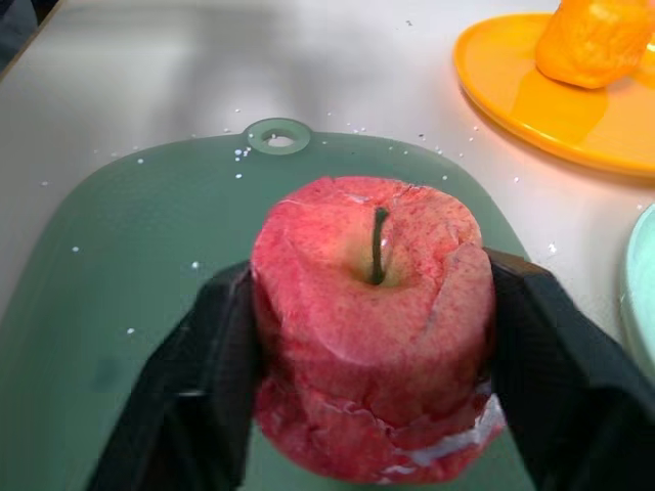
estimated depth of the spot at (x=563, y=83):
29.3 centimetres.
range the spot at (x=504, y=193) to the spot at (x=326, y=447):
17.7 centimetres.
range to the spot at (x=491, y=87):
27.9 centimetres.
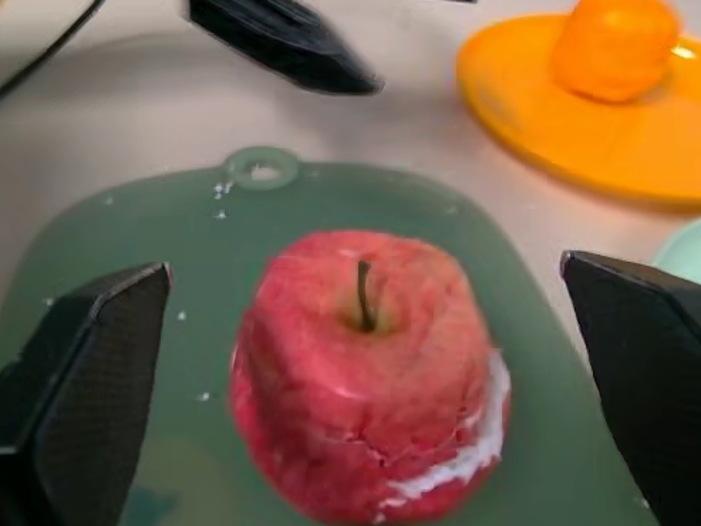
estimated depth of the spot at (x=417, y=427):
12.8 centimetres.
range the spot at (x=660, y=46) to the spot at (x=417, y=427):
30.2 centimetres.
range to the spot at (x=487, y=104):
32.7 centimetres.
